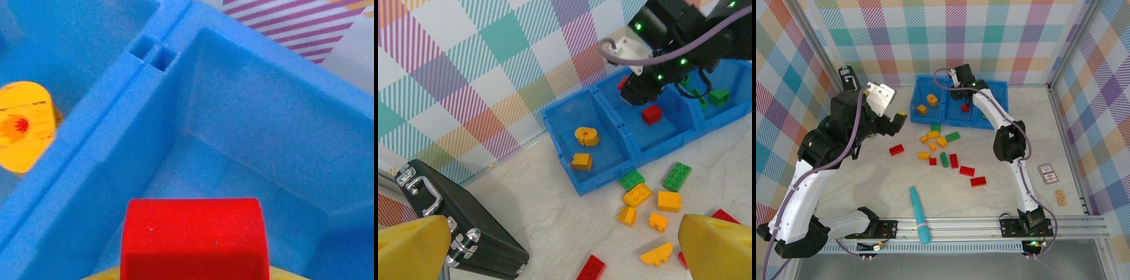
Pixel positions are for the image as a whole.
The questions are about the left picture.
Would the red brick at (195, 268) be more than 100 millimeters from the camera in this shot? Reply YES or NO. NO
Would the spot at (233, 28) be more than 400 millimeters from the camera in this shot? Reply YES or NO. NO
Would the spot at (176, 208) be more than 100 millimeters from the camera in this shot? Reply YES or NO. NO
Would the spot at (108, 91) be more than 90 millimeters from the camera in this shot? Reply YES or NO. YES
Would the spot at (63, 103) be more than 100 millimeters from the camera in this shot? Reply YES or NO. YES
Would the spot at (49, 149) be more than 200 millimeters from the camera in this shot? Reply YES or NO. NO
